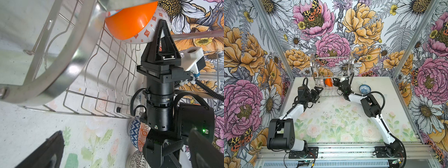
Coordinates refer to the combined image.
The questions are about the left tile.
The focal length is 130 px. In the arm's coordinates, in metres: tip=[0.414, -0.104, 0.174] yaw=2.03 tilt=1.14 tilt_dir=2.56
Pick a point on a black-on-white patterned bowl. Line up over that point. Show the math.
Black-on-white patterned bowl: at (136, 167)
Spot straight below the gripper: (16, 108)
Error right in the picture ≈ 0.298 m
Error up in the picture ≈ -0.248 m
Picture right, in the arm's axes = (cos(yaw), sin(yaw)) = (cos(2.03), sin(2.03)) = (-0.443, 0.896)
Picture up, in the arm's axes = (-sin(yaw), cos(yaw)) = (-0.896, -0.443)
Move = error right · picture right + error up · picture up = 0.298 · (-0.443, 0.896) + (-0.248) · (-0.896, -0.443) = (0.090, 0.377) m
New position = tip + move = (0.414, -0.104) + (0.090, 0.377) = (0.504, 0.273) m
Distance to move = √(0.090² + 0.377²) = 0.388 m
Lined up before moving (within 0.02 m)? 0.388 ≥ 0.02, so no
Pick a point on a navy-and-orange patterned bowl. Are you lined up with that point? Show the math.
Navy-and-orange patterned bowl: at (135, 129)
Spot straight below the gripper: (16, 108)
Error right in the picture ≈ 0.304 m
Error up in the picture ≈ -0.140 m
Picture right, in the arm's axes = (cos(yaw), sin(yaw)) = (cos(2.03), sin(2.03)) = (-0.443, 0.896)
Picture up, in the arm's axes = (-sin(yaw), cos(yaw)) = (-0.896, -0.443)
Move = error right · picture right + error up · picture up = 0.304 · (-0.443, 0.896) + (-0.140) · (-0.896, -0.443) = (-0.009, 0.334) m
New position = tip + move = (0.414, -0.104) + (-0.009, 0.334) = (0.405, 0.230) m
Distance to move = √((-0.009)² + 0.334²) = 0.334 m
Lined up (within 0.02 m)? 0.334 ≥ 0.02, so no
